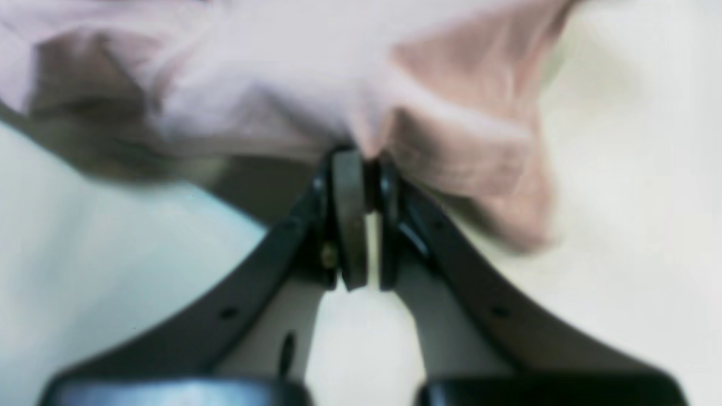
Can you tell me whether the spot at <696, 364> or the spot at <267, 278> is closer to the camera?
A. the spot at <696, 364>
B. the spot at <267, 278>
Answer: B
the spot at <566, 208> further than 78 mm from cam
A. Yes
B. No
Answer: A
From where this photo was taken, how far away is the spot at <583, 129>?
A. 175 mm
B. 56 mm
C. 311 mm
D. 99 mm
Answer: A
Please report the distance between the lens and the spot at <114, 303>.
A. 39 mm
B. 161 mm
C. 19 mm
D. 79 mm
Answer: B
